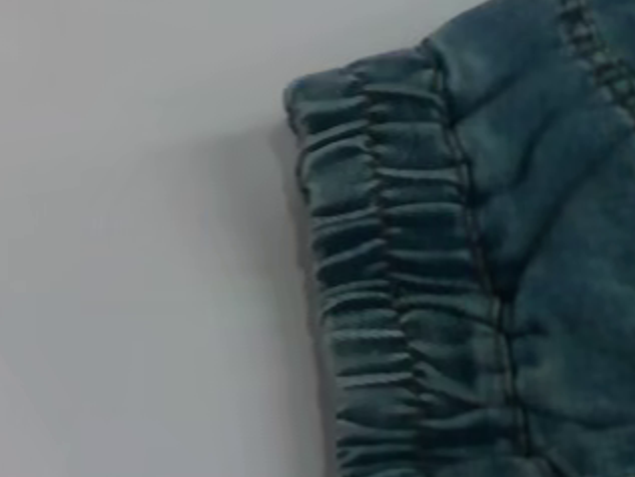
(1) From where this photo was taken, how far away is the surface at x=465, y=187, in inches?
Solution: 13.8in from the camera.
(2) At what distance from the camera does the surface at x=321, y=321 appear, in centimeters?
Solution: 32.8cm or so.
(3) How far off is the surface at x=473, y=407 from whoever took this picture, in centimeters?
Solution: Estimated at 31.7cm.
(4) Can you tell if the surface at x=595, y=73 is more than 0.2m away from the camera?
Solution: Yes.
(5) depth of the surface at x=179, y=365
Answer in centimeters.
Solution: Looks like 32.3cm.
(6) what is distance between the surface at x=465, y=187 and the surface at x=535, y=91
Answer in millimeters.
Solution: The distance is about 39mm.
